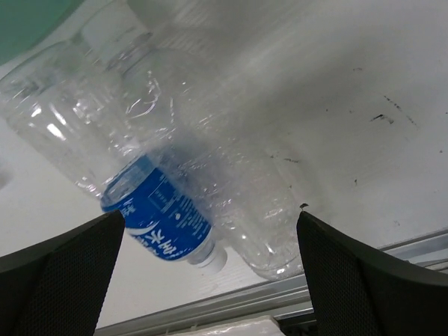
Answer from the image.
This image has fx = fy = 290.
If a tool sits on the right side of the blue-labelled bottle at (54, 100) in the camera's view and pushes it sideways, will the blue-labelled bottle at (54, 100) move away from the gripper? Yes
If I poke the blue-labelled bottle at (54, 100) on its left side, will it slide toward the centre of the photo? Yes
